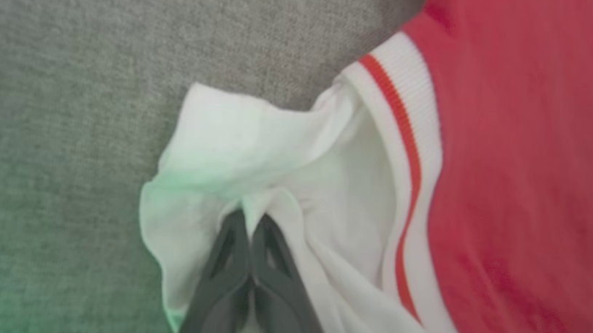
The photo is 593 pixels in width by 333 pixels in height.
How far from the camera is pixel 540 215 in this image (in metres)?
0.158

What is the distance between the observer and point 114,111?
84 mm

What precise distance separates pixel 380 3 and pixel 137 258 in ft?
0.360

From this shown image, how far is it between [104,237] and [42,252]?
1.4cm

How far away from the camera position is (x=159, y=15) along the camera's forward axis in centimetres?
9.2

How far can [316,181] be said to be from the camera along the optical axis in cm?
11.7

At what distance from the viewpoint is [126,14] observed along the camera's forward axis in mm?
88

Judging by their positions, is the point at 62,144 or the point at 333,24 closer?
the point at 62,144

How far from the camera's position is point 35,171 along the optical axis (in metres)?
0.076

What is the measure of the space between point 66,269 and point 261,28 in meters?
0.081

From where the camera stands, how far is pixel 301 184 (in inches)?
4.50

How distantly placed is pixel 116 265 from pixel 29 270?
0.062 feet

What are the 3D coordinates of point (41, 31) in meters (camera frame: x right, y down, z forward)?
(-0.062, -0.033, 0.080)

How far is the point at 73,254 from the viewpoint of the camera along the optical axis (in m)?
0.079

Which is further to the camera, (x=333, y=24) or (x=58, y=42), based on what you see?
(x=333, y=24)

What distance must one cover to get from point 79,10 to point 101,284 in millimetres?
69

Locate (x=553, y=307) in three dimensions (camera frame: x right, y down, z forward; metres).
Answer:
(0.107, 0.059, 0.160)

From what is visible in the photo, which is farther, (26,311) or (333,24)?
(333,24)

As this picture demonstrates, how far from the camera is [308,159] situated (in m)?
0.115

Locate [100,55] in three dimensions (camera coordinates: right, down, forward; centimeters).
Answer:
(-4.9, -2.8, 8.4)

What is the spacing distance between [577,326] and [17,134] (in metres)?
0.218
